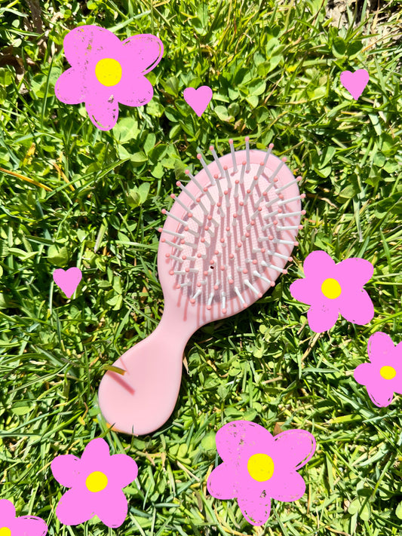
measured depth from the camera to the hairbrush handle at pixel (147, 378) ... 13.7 inches
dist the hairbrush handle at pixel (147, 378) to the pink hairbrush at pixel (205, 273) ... 2.2 inches
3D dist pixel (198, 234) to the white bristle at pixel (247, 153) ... 1.6 inches
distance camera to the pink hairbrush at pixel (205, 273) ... 13.2 inches
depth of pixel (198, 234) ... 13.3 inches
